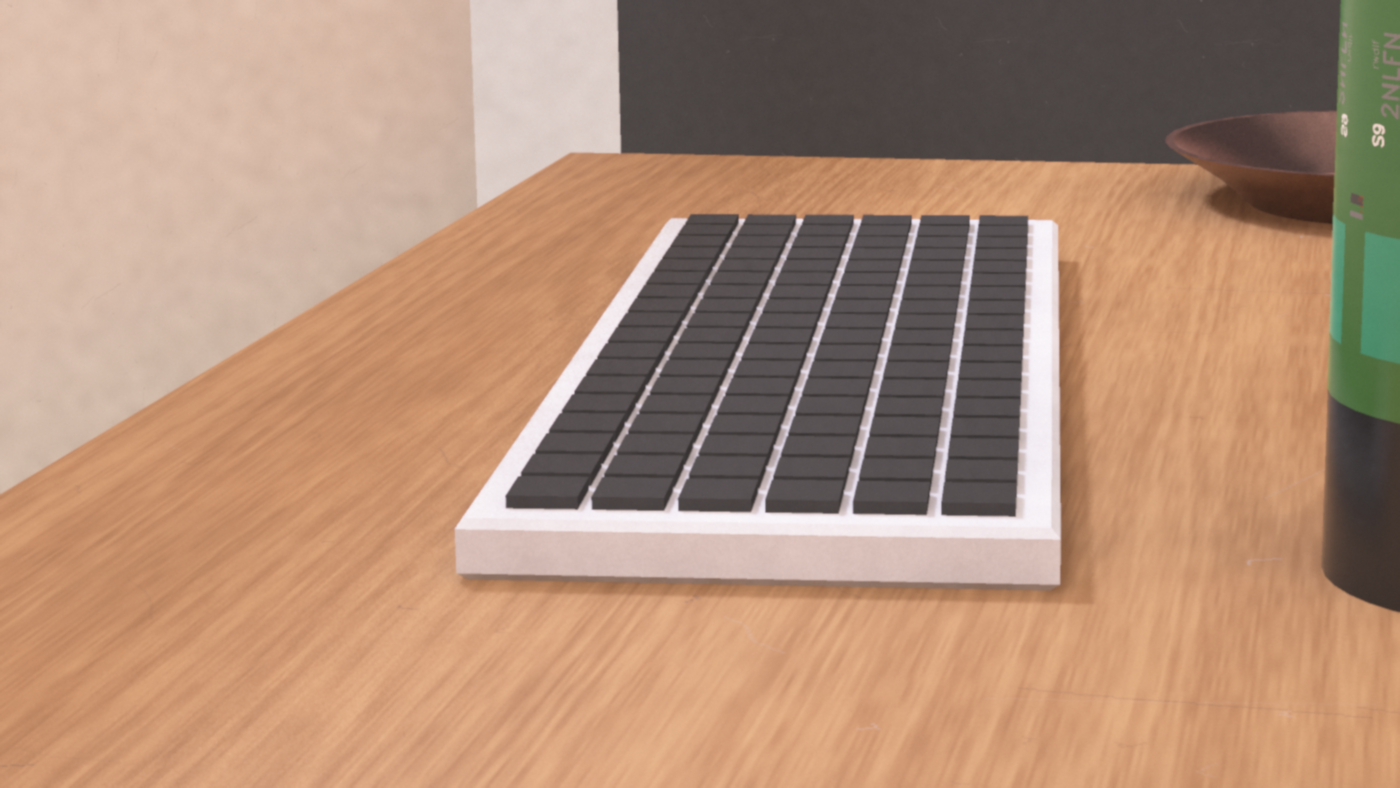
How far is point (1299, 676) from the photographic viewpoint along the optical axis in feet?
1.86

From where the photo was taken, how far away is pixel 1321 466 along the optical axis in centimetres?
71.3

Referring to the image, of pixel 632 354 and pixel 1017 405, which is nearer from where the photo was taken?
pixel 1017 405

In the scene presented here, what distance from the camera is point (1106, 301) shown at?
2.956 ft

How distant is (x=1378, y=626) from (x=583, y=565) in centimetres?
16.7

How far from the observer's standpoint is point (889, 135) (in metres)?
1.30

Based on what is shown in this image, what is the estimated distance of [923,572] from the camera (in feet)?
2.04

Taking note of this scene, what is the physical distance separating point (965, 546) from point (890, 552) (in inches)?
0.63

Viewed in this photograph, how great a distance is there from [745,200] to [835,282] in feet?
0.72

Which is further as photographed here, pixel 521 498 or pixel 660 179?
pixel 660 179

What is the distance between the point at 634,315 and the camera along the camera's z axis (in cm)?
81.4

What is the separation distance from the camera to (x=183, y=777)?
524 mm

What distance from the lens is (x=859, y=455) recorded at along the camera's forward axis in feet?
2.22

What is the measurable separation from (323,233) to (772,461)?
1.351 feet

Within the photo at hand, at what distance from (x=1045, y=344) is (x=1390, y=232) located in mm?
202

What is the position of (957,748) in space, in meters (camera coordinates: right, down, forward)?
(0.047, 0.065, 0.531)

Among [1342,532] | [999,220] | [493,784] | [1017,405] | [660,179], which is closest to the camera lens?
[493,784]

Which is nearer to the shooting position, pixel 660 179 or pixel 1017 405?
pixel 1017 405

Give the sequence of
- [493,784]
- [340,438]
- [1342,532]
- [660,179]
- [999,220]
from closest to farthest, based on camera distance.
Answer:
[493,784] → [1342,532] → [340,438] → [999,220] → [660,179]

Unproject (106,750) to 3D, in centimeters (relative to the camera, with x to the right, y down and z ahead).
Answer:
(-10.9, 6.6, 53.8)

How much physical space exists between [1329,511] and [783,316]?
0.730 ft

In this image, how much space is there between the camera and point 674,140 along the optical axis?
1.32 meters

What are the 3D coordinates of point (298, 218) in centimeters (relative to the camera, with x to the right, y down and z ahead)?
(-14.1, -6.2, 102.3)
